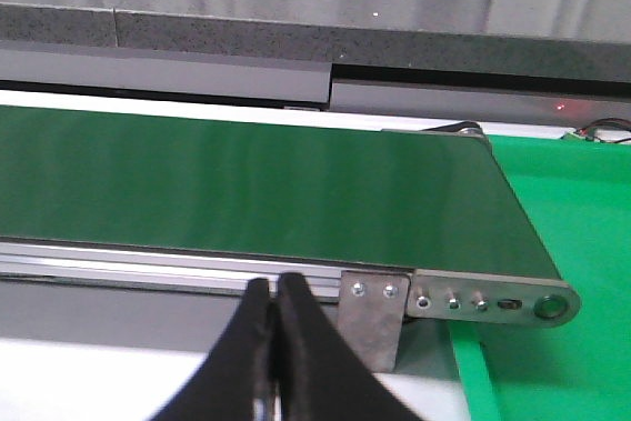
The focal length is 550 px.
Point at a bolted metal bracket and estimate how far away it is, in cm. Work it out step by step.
Location: (372, 298)
Edge pixels: (338, 318), (401, 324)
Span in pixels = sqrt((401 - 338)^2 + (324 - 318)^2) = 63 px
Actual span ≈ 3.2 cm
Depth = focal length * actual span / span in pixels = 550 * 3.2 / 63 = 27.9 cm
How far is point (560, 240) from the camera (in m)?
0.408
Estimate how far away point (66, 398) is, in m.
0.280
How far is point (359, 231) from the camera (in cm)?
29.3
